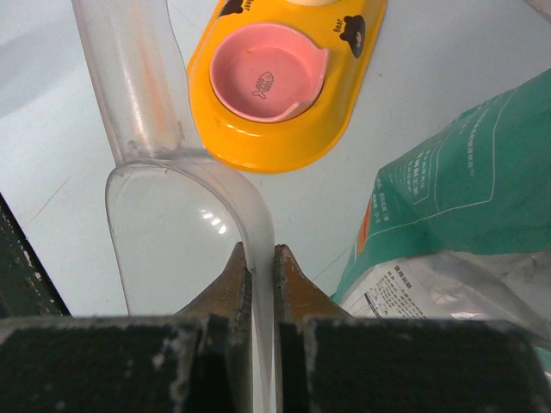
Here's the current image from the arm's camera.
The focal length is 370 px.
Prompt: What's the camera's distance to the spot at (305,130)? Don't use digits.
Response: Four hundred twelve millimetres.

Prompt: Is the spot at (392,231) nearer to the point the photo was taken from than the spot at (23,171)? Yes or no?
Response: Yes.

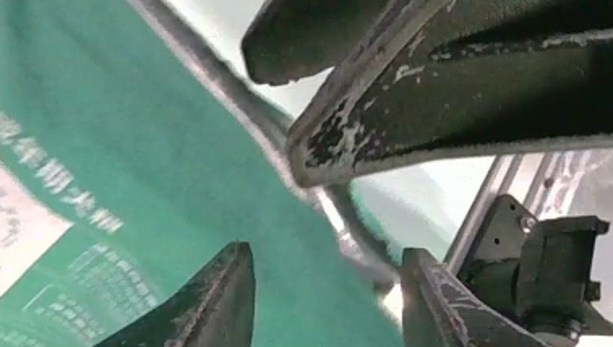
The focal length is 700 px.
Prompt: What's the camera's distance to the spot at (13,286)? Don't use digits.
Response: Two hundred thirty millimetres.

